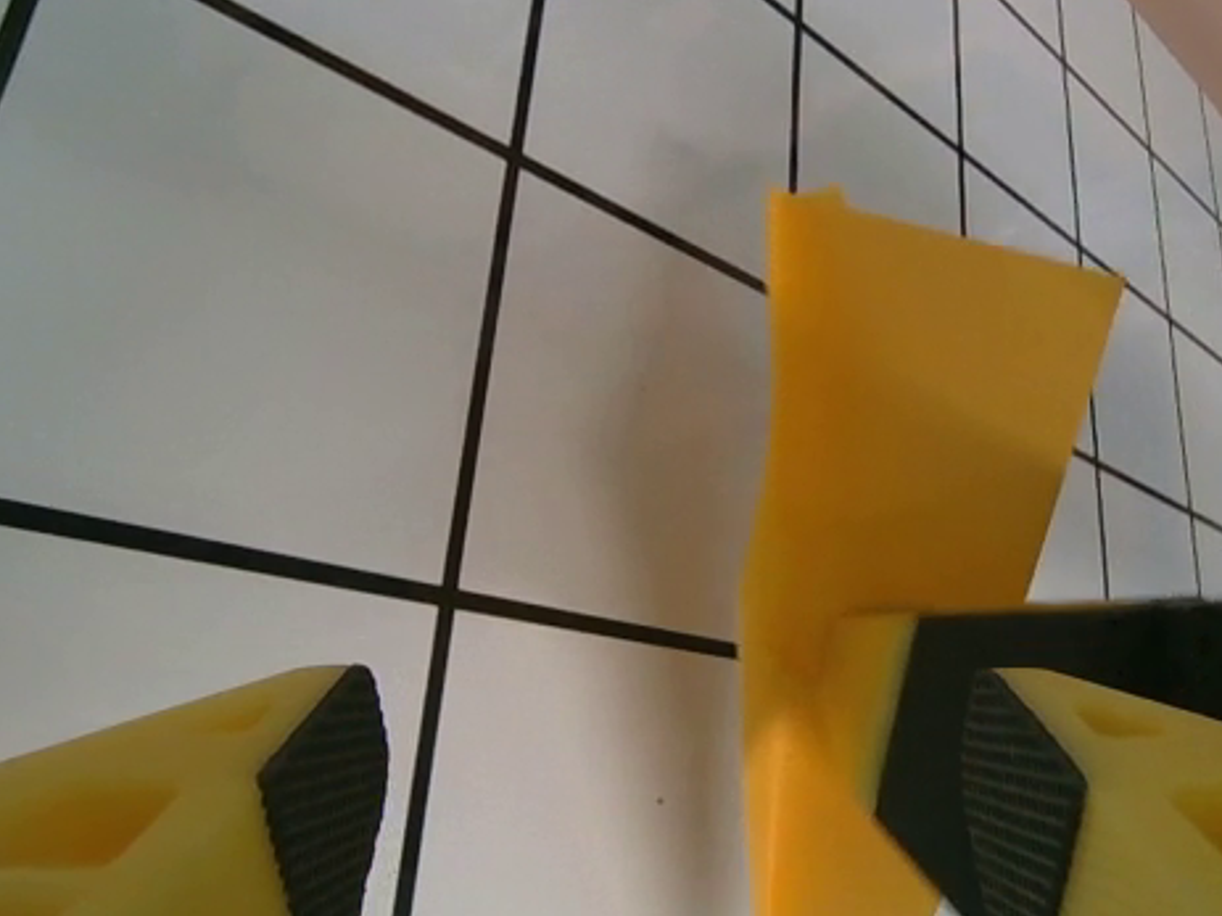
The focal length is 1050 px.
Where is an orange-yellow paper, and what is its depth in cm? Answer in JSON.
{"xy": [932, 355], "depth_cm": 19.9}
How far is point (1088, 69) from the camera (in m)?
0.528
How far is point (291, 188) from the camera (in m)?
0.200
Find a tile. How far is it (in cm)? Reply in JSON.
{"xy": [204, 310], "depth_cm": 18.3}
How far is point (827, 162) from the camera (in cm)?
33.5
